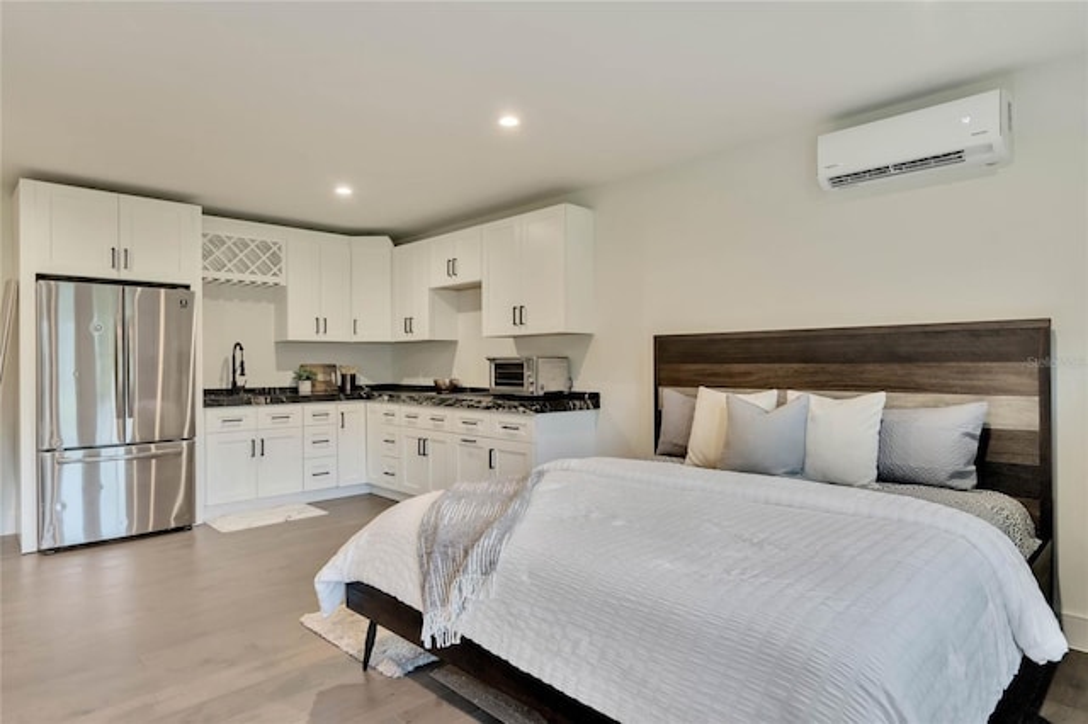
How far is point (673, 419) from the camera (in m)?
3.764
